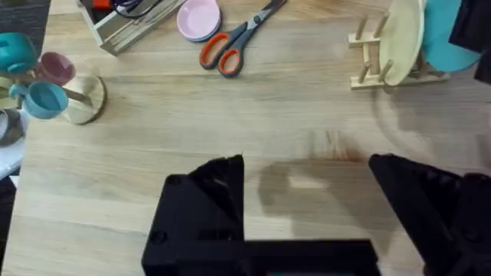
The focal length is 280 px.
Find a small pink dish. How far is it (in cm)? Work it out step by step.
Position in the image: (198, 18)
Opposite edges: (176, 21), (220, 21)
Apparent size = 220 - 176 = 44 px
Real size ≈ 8.0 cm
Distance = focal length * real size / apparent size = 280 * 8.0 / 44 = 50.9 cm
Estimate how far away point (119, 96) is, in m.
0.518
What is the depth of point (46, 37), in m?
0.585
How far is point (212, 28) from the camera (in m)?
0.477
